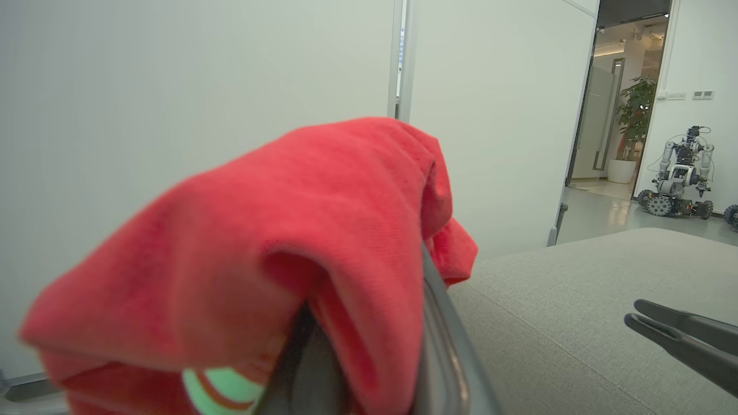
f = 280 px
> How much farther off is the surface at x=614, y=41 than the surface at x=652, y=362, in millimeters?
That's about 3460 mm.
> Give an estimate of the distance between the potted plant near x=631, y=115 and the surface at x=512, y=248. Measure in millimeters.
Approximately 4520 mm.
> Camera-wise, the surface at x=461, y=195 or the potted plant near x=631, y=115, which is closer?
The surface at x=461, y=195, it seems.
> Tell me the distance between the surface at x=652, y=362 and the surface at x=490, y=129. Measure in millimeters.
About 841 mm, straight-line.
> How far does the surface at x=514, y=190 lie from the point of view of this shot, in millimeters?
Looks like 1199 mm.
